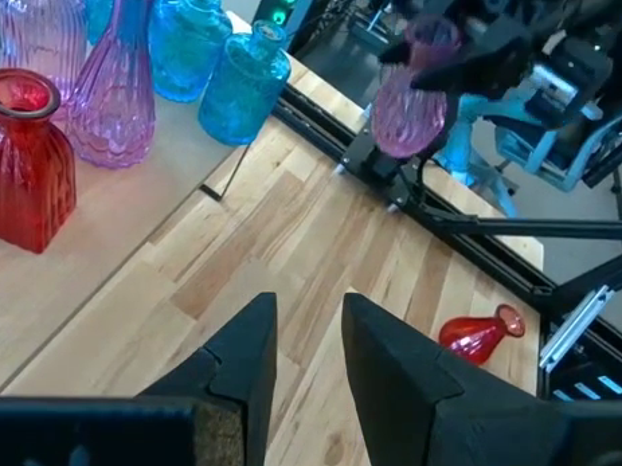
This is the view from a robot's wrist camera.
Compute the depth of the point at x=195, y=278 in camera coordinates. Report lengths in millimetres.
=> Approx. 487 mm
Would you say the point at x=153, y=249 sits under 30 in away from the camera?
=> Yes
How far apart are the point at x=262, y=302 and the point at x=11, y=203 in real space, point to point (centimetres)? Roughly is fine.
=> Approx. 22 cm
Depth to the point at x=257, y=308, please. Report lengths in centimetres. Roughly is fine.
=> Approx. 9 cm
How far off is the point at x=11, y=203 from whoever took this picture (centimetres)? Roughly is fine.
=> Approx. 24 cm
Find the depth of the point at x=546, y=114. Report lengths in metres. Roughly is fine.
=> Approx. 0.33 m
